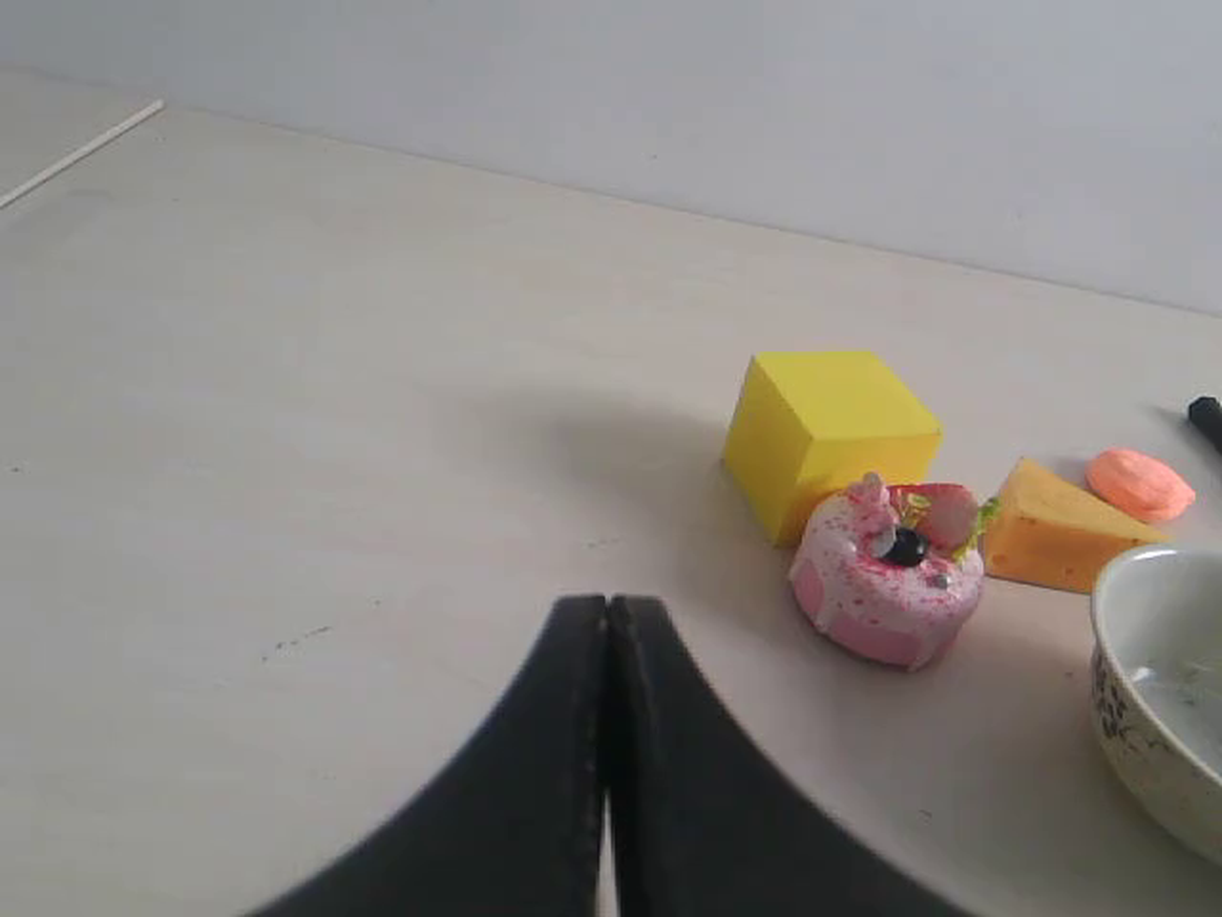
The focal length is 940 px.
Q1. Which of the image's two halves, left or right, should you print if you want the pink cupcake toy in the print?
A1. Right.

Q2. If the photo were flipped horizontally, which side would the wedge be on, left or right?
A2. Left.

